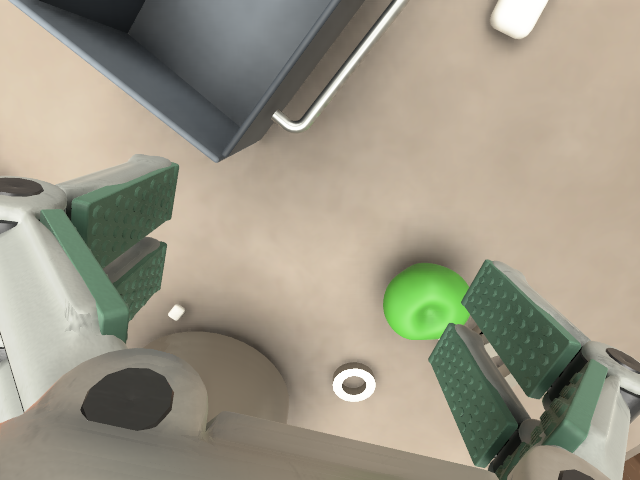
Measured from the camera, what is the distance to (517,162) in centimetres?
23.6

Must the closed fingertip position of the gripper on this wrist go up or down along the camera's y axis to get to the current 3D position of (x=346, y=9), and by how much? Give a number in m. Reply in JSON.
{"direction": "up", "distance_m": 0.119}

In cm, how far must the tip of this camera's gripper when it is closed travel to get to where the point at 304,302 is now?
15.6

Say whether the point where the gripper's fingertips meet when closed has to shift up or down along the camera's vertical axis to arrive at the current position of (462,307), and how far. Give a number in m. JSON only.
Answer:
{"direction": "down", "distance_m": 0.033}

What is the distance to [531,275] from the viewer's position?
0.878 ft

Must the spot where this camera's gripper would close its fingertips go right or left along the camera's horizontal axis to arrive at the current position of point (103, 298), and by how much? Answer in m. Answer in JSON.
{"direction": "left", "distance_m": 0.030}

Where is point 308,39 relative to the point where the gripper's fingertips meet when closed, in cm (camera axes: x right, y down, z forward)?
(-0.4, -9.0, 0.3)

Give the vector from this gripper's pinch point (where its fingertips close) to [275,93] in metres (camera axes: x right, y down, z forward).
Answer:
(-0.019, -0.075, 0.016)

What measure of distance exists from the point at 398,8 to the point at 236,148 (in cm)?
9.3

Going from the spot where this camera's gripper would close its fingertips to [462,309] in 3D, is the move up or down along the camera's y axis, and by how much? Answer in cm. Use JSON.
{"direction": "down", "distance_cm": 3.4}

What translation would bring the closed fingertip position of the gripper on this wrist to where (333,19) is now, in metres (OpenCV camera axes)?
(0.006, -0.106, 0.015)

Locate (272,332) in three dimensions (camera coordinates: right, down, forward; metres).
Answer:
(-0.041, 0.079, 0.291)

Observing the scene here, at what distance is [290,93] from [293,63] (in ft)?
0.194

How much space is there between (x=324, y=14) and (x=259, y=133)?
3.13 inches

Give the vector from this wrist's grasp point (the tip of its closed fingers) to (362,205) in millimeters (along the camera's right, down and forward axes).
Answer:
(31, -38, 120)

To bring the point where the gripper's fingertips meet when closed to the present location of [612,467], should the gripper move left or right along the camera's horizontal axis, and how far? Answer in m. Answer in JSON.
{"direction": "right", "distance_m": 0.048}

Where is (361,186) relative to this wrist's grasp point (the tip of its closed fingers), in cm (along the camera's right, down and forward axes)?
(3.0, -5.1, 11.5)

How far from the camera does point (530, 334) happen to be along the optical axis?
0.316 feet

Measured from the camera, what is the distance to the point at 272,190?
24.5cm

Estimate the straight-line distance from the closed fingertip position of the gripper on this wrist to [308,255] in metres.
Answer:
0.136
